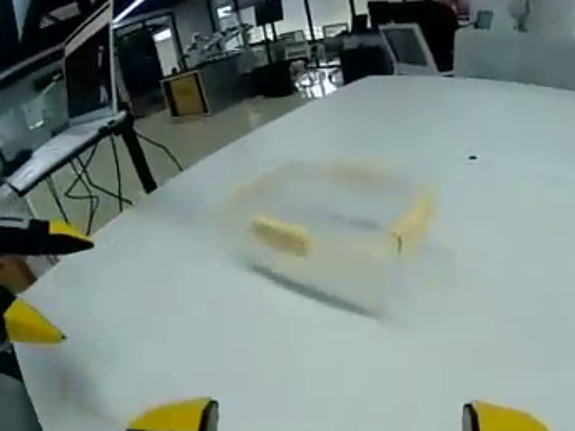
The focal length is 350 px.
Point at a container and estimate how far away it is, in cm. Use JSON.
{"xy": [286, 233], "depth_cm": 27.3}
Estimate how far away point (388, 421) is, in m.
0.199
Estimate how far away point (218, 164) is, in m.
0.633
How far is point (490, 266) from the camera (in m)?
0.295
